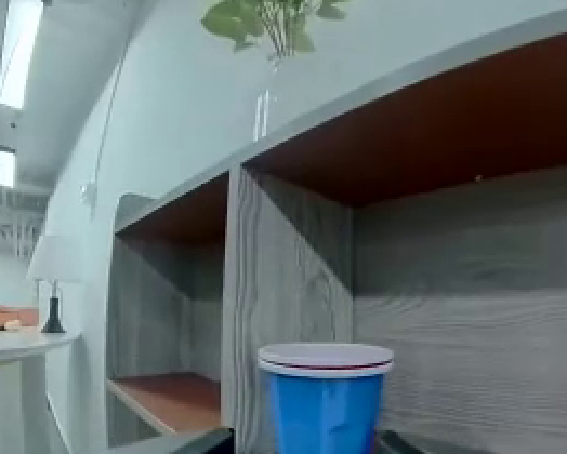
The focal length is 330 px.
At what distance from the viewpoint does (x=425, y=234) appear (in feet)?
0.823

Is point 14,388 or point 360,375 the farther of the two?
point 14,388

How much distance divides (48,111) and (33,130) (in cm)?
42.7

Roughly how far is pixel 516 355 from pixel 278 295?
0.174m

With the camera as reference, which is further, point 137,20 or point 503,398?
point 137,20

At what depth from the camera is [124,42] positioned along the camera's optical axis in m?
1.666

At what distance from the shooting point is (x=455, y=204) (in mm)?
236

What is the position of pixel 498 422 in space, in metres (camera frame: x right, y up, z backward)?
(0.150, -0.132, -0.173)

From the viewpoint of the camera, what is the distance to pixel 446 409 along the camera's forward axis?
0.202 meters

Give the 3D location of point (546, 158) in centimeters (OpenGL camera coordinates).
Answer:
(17.0, 5.1, -17.9)

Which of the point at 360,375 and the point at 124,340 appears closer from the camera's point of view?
the point at 360,375

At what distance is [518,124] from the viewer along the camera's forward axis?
0.152 m

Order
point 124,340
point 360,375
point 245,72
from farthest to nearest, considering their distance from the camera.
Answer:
1. point 245,72
2. point 124,340
3. point 360,375

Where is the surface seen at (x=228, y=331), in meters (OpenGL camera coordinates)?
(-0.036, -0.066, -0.201)

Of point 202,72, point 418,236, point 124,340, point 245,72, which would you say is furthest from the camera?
point 202,72

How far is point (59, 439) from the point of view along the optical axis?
1.490 m

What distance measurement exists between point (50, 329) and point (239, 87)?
1.125 meters

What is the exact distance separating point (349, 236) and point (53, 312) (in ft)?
4.100

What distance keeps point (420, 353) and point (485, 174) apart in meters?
0.146

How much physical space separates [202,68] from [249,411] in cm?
68.9

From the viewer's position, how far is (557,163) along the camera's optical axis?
0.180 m

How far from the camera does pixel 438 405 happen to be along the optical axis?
208mm

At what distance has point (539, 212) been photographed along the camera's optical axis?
0.189 m
